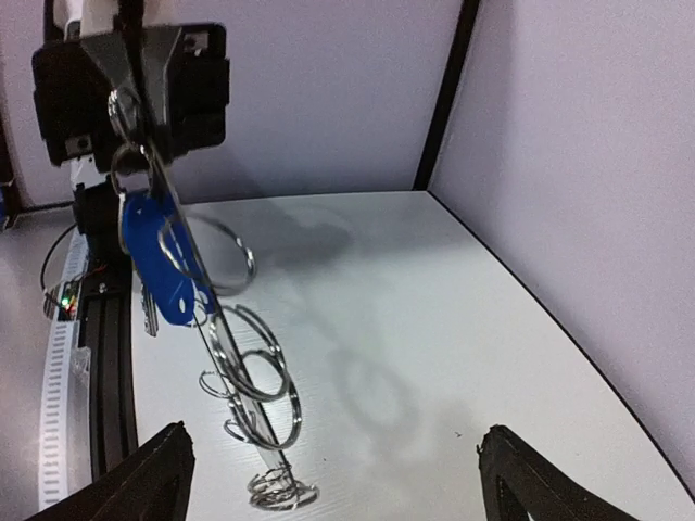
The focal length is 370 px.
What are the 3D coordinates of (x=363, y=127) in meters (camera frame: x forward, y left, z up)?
(0.834, -0.060, 0.314)

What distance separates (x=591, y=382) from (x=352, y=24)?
2.687ft

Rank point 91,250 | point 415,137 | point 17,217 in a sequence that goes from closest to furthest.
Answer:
1. point 91,250
2. point 17,217
3. point 415,137

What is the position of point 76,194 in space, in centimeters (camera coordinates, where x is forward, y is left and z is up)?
(43.2, 37.1, 9.4)

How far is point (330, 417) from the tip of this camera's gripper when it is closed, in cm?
34.9

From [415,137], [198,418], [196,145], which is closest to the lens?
[196,145]

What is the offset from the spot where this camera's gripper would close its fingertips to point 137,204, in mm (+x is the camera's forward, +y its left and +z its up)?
(3, 59, 68)

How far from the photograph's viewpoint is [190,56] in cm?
16.5

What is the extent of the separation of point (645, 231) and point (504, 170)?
1.136 ft

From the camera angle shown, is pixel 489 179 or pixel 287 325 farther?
pixel 489 179

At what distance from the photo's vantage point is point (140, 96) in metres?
0.11

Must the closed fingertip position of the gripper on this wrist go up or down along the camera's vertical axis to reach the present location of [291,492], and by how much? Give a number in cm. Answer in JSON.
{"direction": "down", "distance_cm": 18.8}

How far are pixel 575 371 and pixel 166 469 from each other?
63.9 centimetres

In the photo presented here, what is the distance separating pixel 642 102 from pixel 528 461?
639mm

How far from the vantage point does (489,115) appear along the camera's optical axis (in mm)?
748

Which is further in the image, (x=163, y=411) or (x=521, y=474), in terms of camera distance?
(x=163, y=411)

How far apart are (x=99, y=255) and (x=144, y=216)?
1.706 feet

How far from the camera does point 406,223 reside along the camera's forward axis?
0.81 metres

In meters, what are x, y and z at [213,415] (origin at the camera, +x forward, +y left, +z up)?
(0.390, 0.144, -0.178)

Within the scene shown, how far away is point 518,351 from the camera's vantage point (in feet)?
1.78

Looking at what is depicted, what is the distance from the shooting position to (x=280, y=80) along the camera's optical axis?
69.1 cm

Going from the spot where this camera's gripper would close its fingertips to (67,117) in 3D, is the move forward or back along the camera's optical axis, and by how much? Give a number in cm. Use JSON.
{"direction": "forward", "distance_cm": 4.4}

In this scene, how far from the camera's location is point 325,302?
1.874 ft

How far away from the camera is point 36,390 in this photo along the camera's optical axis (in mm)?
346

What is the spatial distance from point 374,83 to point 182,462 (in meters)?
0.83

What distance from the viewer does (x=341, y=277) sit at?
62.6cm

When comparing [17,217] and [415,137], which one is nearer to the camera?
[17,217]
